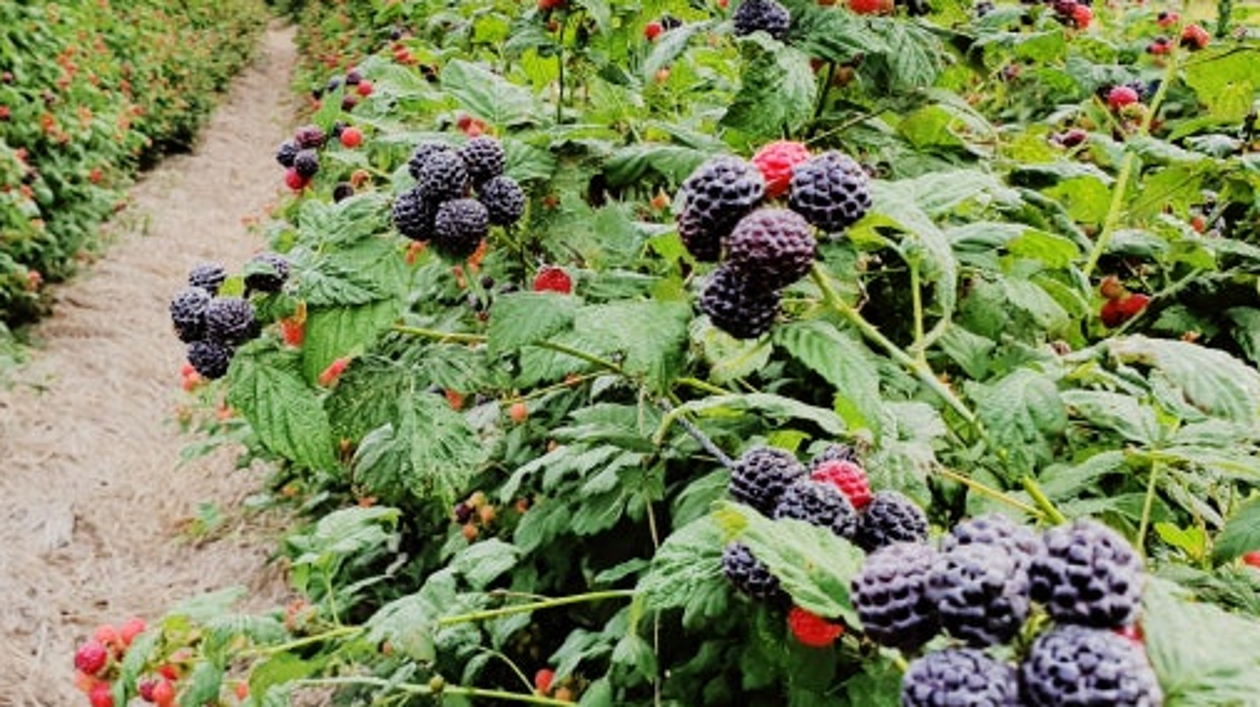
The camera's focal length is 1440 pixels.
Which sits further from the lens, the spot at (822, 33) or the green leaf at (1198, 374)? Farther: the spot at (822, 33)
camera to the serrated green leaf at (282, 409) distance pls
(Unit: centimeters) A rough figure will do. It's 42 cm away.
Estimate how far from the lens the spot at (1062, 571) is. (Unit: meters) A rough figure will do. 0.25 m, roughly.
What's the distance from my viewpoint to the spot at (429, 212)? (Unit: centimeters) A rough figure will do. Close to 41 cm.
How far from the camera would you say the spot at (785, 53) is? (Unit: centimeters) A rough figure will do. Approximately 40 cm.
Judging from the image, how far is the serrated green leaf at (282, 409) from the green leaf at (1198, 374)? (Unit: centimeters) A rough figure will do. About 24 cm, straight-line.
